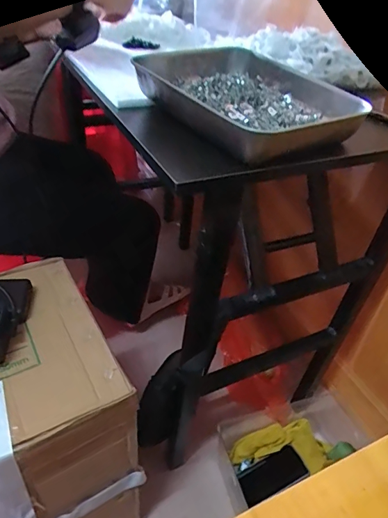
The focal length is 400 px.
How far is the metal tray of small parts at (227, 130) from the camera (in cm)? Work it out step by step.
Edge pixels: (135, 56), (337, 142)
Real size ≈ 27.4 cm
Size in the image = √((337 − 135)² + (142 − 56)²) = 220 px
Depth = focal length × real size ÷ size in the image = 400 × 27.4 ÷ 220 = 49.8 cm
